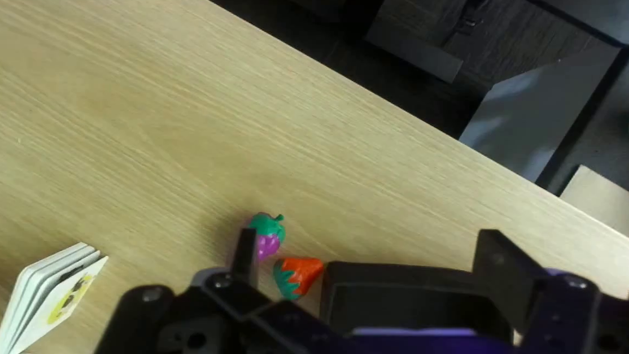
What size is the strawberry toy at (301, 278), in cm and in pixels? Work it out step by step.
Physical span: about 4.3 cm
Edge pixels: (274, 278), (316, 278)
Span in the image = 316 - 274 = 42 px
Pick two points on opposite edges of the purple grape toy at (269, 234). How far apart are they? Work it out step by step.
Physical span: about 4.2 cm
Edge pixels: (262, 212), (276, 252)
Span in the image = sqrt((276 - 262)^2 + (252 - 212)^2) = 42 px
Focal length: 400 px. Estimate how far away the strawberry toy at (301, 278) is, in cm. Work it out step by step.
Depth = focal length * physical span / span in the image = 400 * 4.3 / 42 = 41.0 cm
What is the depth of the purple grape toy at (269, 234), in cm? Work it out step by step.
Depth = focal length * physical span / span in the image = 400 * 4.2 / 42 = 40.0 cm
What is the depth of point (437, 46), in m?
1.15
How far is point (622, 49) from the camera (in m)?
0.64
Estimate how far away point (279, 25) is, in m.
1.16
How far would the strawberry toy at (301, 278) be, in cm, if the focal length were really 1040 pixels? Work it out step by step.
Depth = focal length * physical span / span in the image = 1040 * 4.3 / 42 = 106.5 cm
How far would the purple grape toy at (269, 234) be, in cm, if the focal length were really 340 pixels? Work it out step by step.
Depth = focal length * physical span / span in the image = 340 * 4.2 / 42 = 34.0 cm
